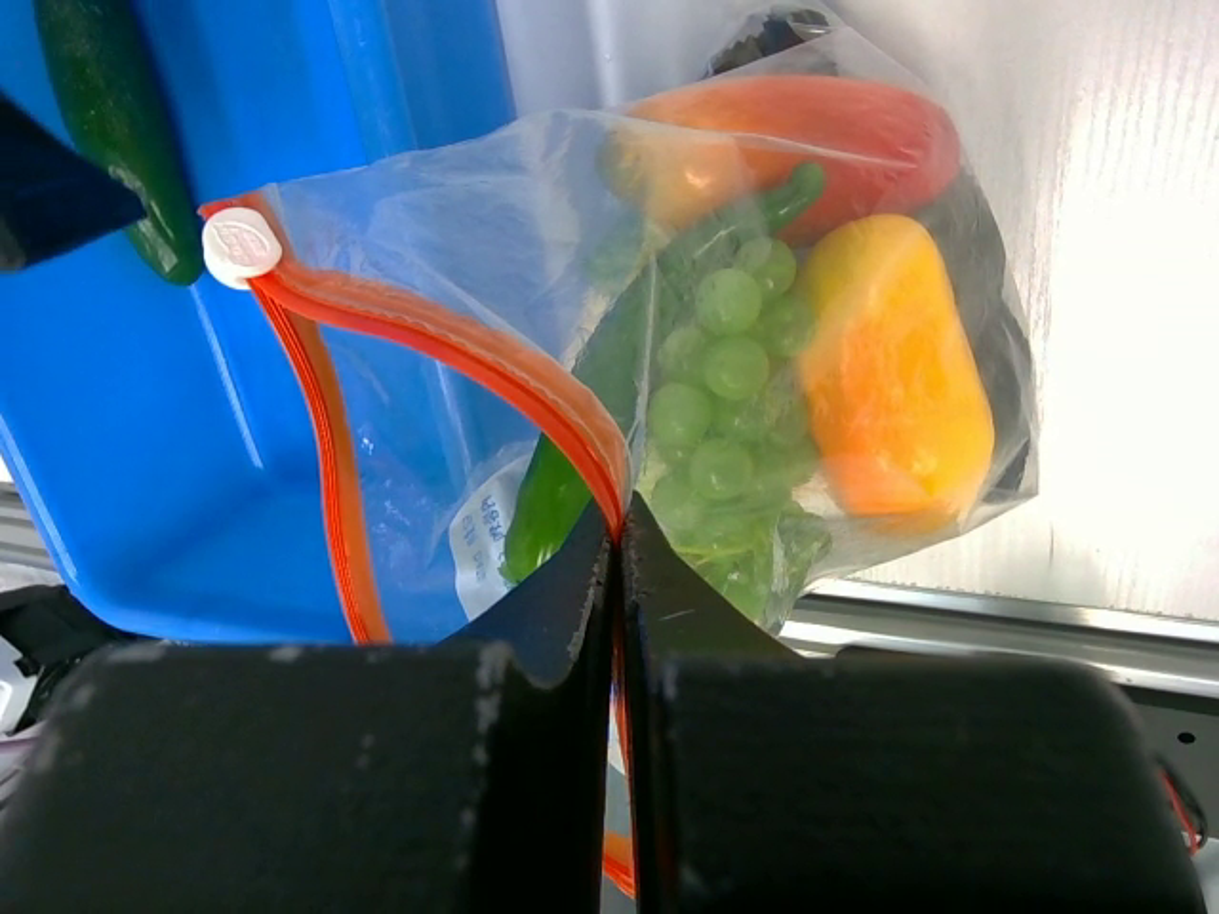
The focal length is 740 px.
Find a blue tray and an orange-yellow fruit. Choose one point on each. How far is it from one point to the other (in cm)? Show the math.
Blue tray: pixel (115, 438), depth ≈ 44.2 cm
Orange-yellow fruit: pixel (896, 364), depth ≈ 24.4 cm
Offset in the image plane ≈ 39.5 cm
Depth offset = 44.2 - 24.4 = 19.8 cm
Total distance = √(offset in the image plane² + depth offset²) = √(39.5² + 19.8²) = 44.2 cm
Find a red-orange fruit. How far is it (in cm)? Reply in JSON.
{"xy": [800, 136], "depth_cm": 24.9}
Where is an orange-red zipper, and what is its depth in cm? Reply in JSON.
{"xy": [458, 345], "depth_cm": 14.7}
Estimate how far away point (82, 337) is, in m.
0.42
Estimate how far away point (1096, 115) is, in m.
0.27
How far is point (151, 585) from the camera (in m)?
0.44
